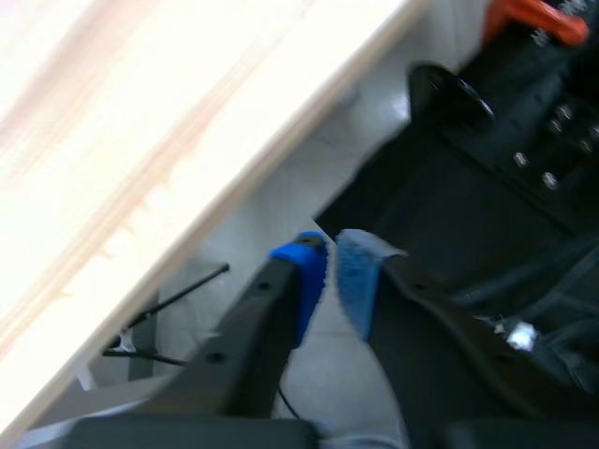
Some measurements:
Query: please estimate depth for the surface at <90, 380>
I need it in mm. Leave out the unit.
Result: 444
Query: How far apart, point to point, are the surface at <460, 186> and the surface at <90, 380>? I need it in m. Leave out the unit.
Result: 0.480
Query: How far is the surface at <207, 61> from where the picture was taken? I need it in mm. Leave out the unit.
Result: 213
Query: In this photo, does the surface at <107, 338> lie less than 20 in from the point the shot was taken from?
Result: Yes
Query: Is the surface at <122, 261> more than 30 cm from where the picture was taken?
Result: No
